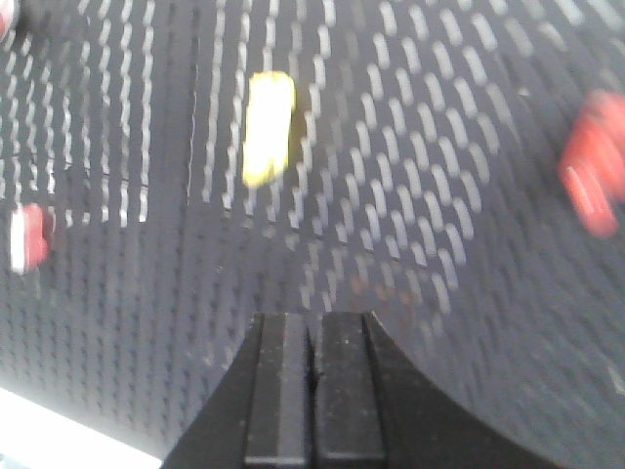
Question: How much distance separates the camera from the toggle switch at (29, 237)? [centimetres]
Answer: It's 37.4 cm away.

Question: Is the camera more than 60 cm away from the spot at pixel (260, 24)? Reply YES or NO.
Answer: NO

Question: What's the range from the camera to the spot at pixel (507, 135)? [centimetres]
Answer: Estimated at 26.2 cm.

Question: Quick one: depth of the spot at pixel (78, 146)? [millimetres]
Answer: The spot at pixel (78, 146) sits about 356 mm away.

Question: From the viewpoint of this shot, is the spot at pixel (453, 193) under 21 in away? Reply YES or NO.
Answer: YES

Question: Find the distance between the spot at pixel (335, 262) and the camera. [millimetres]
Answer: 312 mm from the camera.

